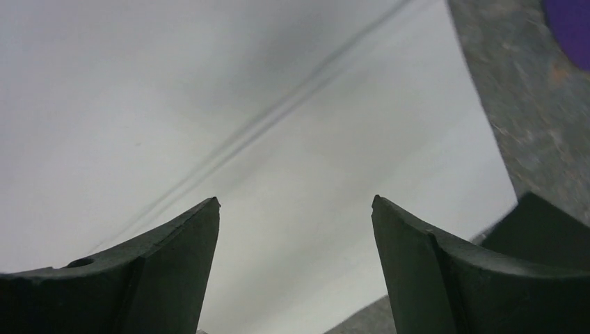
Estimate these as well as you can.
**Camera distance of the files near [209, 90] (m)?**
The camera is 0.184m from the files near [209, 90].

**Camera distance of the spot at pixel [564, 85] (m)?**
The camera is 0.233m from the spot at pixel [564, 85].

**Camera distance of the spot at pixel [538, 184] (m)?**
The camera is 0.274m from the spot at pixel [538, 184].

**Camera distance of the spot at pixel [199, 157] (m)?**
The camera is 0.201m from the spot at pixel [199, 157].

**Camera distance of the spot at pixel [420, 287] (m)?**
The camera is 0.092m from the spot at pixel [420, 287].

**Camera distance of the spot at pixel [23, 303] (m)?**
The camera is 0.047m from the spot at pixel [23, 303].

